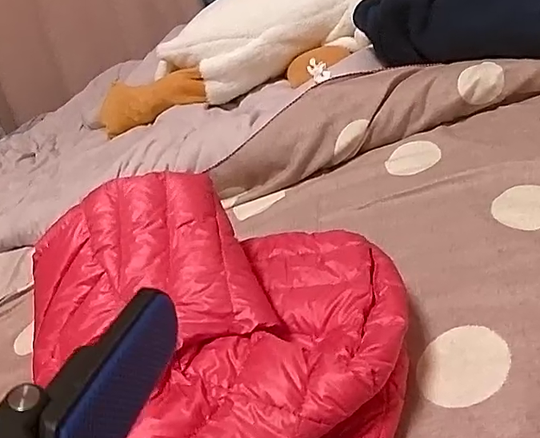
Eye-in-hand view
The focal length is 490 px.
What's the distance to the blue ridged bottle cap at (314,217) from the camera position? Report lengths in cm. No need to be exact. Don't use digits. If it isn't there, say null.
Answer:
null
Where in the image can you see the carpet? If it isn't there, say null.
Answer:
null
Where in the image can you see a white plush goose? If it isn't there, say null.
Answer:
(274,22)
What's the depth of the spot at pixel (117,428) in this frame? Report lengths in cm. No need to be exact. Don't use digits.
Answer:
Nine centimetres
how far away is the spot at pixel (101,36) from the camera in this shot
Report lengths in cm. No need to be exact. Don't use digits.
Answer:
One hundred forty centimetres
